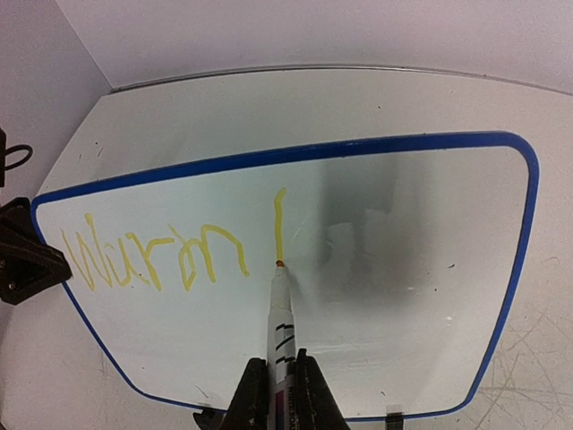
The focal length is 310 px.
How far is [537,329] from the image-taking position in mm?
212

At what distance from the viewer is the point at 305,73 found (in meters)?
0.481

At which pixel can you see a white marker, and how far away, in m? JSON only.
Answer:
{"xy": [280, 313], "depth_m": 0.115}

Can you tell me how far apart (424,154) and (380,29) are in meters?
0.427

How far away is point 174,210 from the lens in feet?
0.476

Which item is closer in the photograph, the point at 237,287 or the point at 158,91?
the point at 237,287

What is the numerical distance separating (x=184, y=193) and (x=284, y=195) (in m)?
0.047

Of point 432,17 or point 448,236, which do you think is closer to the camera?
point 448,236

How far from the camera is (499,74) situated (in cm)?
40.8

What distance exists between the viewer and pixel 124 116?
557mm

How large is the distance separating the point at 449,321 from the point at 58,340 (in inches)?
17.59

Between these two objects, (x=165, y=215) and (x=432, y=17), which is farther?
(x=432, y=17)

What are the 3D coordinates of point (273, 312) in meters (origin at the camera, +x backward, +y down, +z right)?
(-0.117, 0.038, -0.003)

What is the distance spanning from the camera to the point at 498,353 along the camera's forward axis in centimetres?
21.5

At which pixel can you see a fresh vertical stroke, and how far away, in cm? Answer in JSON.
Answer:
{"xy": [279, 224], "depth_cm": 13.8}

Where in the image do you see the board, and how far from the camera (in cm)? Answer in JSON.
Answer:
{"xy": [403, 296], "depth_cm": 14.3}

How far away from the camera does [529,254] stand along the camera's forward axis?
0.250m

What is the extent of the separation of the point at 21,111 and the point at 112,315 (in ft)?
1.858

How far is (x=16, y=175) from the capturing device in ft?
1.548

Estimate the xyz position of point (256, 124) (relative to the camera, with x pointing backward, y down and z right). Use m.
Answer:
(-0.438, -0.134, -0.035)
